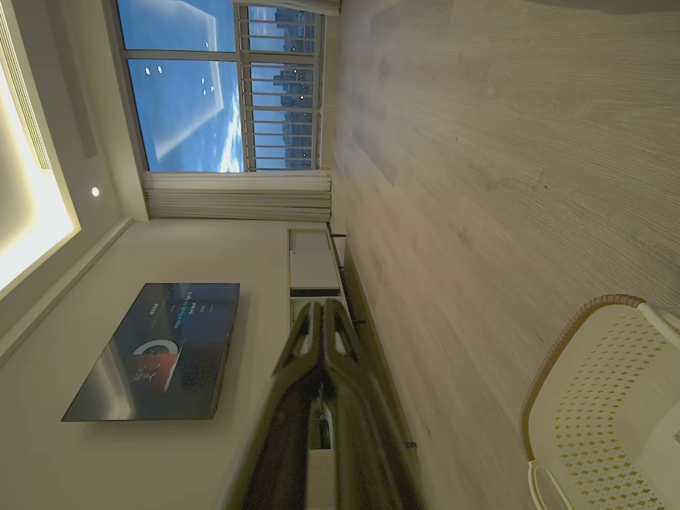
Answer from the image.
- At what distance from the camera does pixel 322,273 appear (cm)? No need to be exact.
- About 229 cm.
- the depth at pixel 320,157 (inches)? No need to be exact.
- About 152 in.
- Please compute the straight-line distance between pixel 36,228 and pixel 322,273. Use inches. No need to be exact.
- About 98 in.
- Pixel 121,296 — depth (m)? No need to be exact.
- About 2.52 m.
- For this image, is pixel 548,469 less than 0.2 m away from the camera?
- No.
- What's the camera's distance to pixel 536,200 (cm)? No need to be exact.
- About 73 cm.
